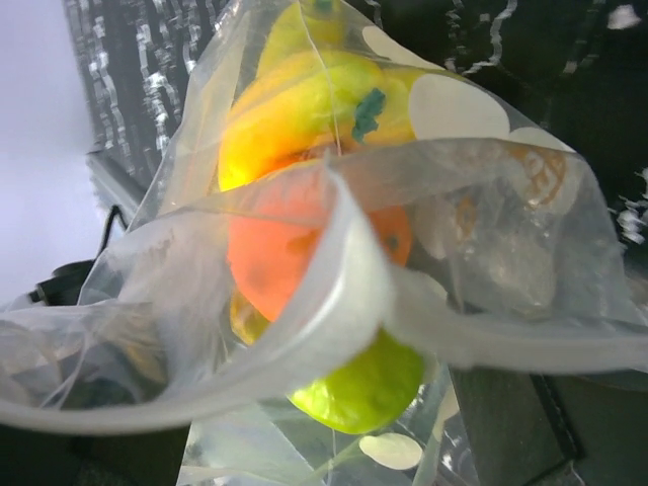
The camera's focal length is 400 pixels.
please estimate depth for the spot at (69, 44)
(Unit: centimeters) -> 52.5 centimeters
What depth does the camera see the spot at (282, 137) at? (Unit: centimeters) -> 14.2 centimeters
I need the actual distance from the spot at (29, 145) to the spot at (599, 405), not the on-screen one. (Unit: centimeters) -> 74.9 centimeters
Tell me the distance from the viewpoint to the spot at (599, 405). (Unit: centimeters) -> 6.1 centimeters
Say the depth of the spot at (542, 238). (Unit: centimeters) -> 14.5 centimeters
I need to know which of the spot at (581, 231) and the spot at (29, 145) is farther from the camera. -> the spot at (29, 145)
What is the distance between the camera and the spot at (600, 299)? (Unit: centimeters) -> 14.8 centimeters
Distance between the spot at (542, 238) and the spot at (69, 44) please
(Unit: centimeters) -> 63.0 centimeters
